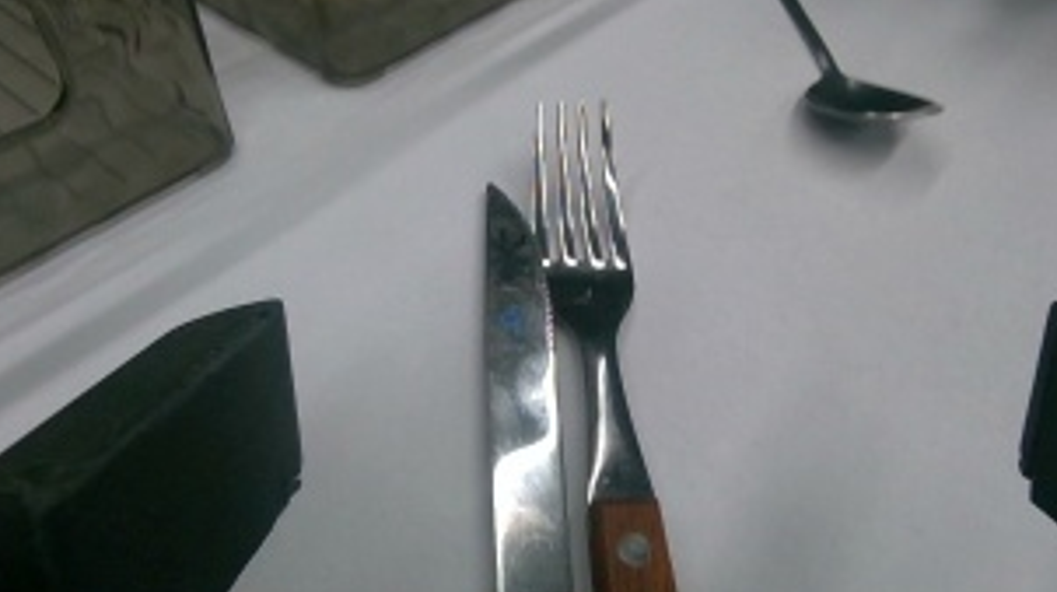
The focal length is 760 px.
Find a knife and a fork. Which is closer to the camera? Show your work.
Knife: pixel (540, 544), depth ≈ 13.4 cm
Fork: pixel (579, 215), depth ≈ 20.0 cm
Depths: 13.4 < 20.0
Answer: knife
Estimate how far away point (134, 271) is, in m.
0.17
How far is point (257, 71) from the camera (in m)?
0.23
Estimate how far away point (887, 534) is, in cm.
14.9
